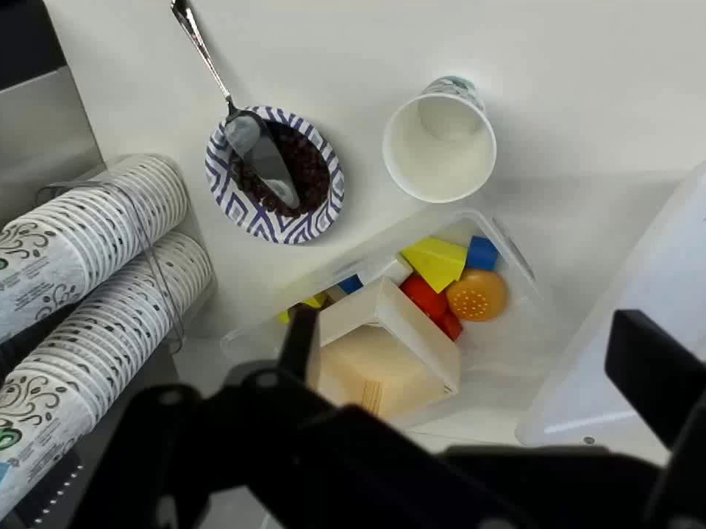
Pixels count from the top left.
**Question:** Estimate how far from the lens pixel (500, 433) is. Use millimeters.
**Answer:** 721 mm

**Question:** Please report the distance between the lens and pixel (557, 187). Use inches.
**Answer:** 20.5 in

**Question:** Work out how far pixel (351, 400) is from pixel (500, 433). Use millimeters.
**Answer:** 233 mm

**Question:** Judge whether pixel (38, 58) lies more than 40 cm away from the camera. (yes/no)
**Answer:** yes

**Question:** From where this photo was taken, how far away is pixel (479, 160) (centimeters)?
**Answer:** 43.8 cm

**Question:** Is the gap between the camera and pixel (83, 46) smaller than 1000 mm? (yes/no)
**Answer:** yes

